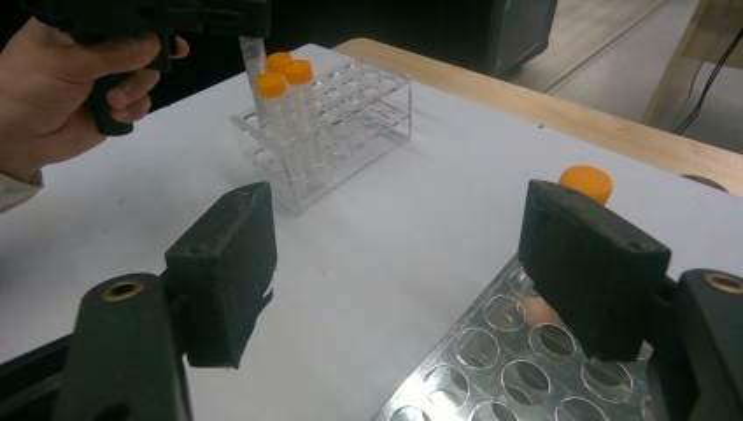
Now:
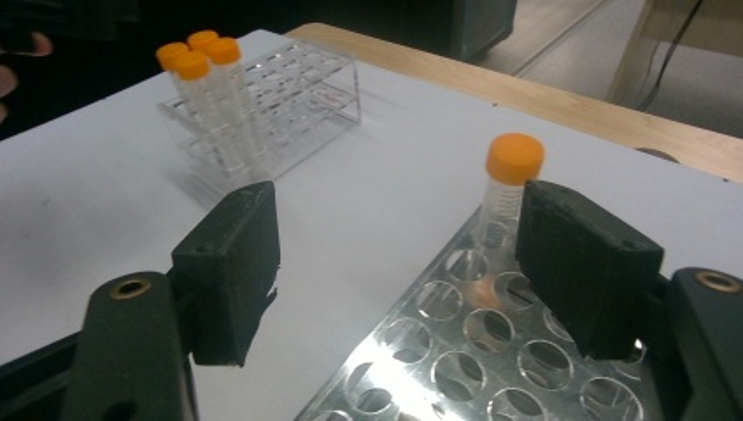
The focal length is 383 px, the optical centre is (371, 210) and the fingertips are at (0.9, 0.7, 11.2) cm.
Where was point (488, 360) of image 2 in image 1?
[551, 370]
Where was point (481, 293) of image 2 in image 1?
[541, 310]
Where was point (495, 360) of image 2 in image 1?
[558, 371]
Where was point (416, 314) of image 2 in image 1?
[484, 325]
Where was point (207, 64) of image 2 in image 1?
[284, 84]
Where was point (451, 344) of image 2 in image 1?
[518, 353]
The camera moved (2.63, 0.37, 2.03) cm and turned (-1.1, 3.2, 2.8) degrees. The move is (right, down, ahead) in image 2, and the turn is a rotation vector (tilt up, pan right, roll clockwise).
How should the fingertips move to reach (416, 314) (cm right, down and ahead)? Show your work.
Match in image 1: (484, 325)
Lens distortion: small
With the camera's turn undone = (484, 325) rotated by (1.1, -3.2, -2.8) degrees = (466, 310)
Parallax in x = 466 - 416 = 50 px
Pixels from centre = 466 - 371 = 95 px
Depth = (focal length · move right - pixels from centre · move ahead) / parallax = (383 · 2.63 - 95 · 2.03) / 50 = (1007.29 - 192.85) / 50 = 814.44 / 50 = 16.3 cm
Right of the camera = (x - centre x) · depth / focal length = (416 - 371) · 16.3 / 383 = 1.9 cm
Down from the camera = (y - centre y) · depth / focal length = (314 - 210) · 16.3 / 383 = 4.4 cm
From the fingertips = (right, down, depth) - fingertips = (1.9, 4.4, 16.3) - (0.9, 0.7, 11.2) = (1.0, 3.7, 5.1) cm
Between the fingers? no
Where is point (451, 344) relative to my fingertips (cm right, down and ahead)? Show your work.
Match in image 1: (518, 353)
Lens distortion: small
With the camera's turn undone = (518, 353) rotated by (1.1, -3.2, -2.8) degrees = (499, 335)
Parallax in x = 499 - 451 = 48 px
Pixels from centre = 499 - 371 = 128 px
Depth = (focal length · move right - pixels from centre · move ahead) / parallax = (383 · 2.63 - 128 · 2.03) / 48 = (1007.29 - 259.84) / 48 = 747.45 / 48 = 15.6 cm
Right of the camera = (x - centre x) · depth / focal length = (451 - 371) · 15.6 / 383 = 3.3 cm
Down from the camera = (y - centre y) · depth / focal length = (344 - 210) · 15.6 / 383 = 5.5 cm
From the fingertips = (right, down, depth) - fingertips = (3.3, 5.5, 15.6) - (0.9, 0.7, 11.2) = (2.4, 4.8, 4.4) cm
Between the fingers? no
